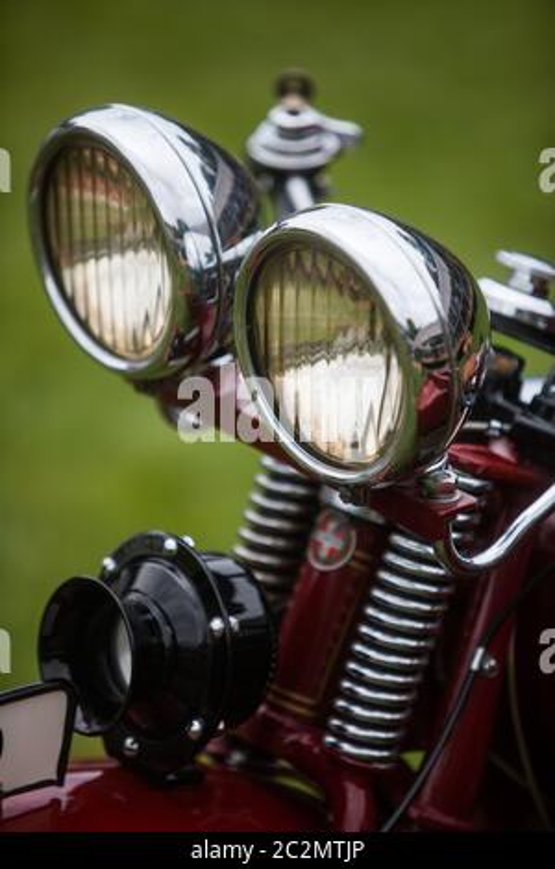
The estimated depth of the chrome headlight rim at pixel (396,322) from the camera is 116.5 cm.
